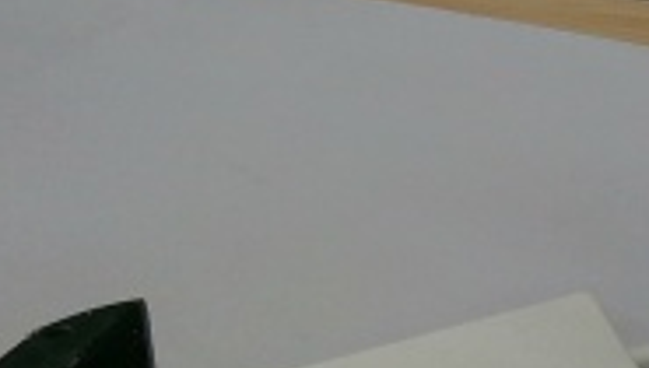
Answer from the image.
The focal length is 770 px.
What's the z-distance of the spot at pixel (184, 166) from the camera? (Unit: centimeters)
Around 37.4 centimeters.
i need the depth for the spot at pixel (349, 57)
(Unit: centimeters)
Roughly 43.3 centimeters from the viewpoint.
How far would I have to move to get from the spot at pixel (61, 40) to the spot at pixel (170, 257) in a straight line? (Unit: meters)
Roughly 0.247 meters.
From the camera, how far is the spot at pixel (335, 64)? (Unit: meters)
Around 0.428 meters.
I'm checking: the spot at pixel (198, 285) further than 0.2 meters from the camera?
Yes.
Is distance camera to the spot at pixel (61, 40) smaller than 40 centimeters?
No.
